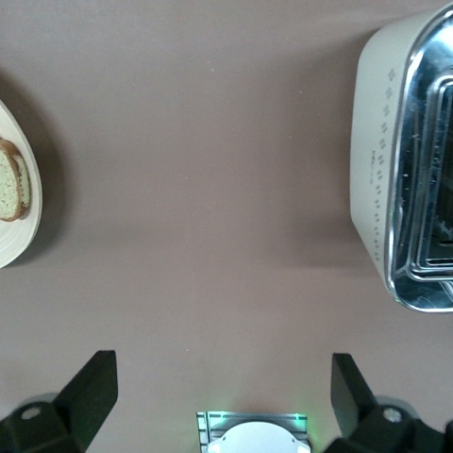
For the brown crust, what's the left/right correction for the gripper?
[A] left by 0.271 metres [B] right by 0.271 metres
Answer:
[A] left by 0.271 metres
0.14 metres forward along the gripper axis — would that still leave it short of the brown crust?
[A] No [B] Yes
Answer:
[B] Yes
